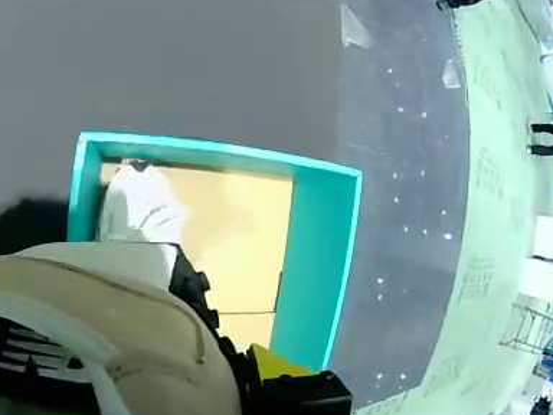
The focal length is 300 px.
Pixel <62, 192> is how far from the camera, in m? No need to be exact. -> 0.32 m
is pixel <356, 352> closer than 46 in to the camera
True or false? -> True
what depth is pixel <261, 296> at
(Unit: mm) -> 447 mm
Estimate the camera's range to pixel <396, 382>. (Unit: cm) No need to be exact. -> 67 cm
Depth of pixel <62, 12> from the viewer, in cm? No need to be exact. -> 29 cm
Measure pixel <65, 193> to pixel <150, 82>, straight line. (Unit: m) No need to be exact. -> 0.18 m
